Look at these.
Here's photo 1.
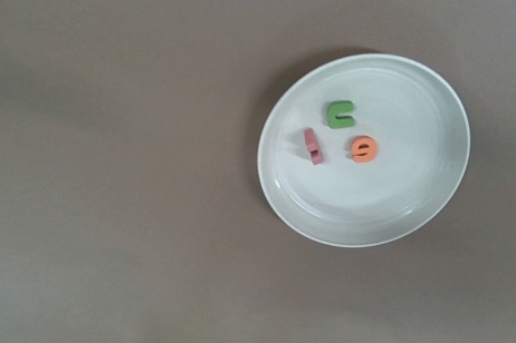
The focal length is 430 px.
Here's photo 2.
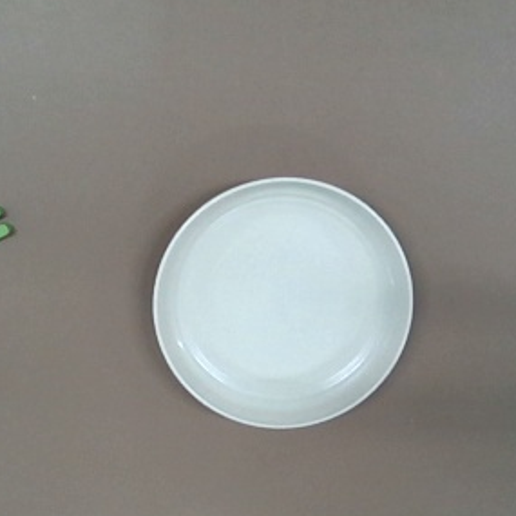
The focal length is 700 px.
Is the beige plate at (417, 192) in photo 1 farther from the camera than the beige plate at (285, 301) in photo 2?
no
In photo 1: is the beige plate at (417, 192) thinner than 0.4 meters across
yes
